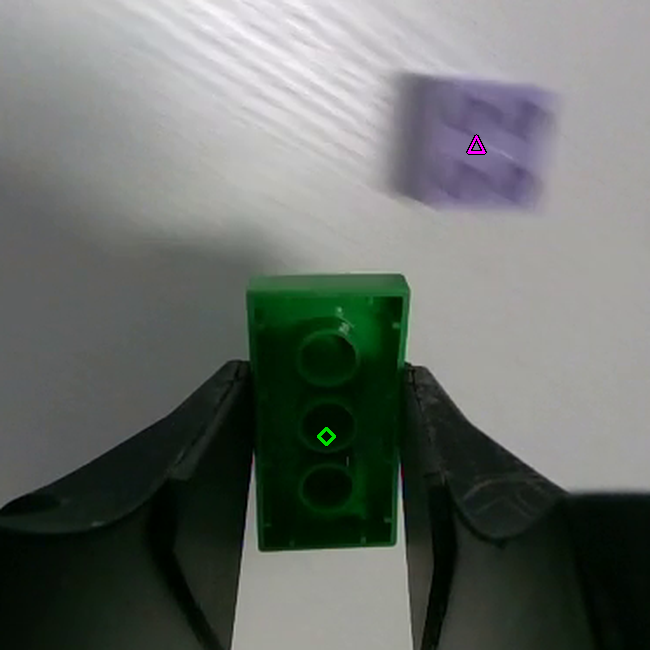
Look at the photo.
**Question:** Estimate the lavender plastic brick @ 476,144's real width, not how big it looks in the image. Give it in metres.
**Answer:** 0.03 m

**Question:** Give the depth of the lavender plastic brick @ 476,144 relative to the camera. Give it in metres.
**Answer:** 0.18 m

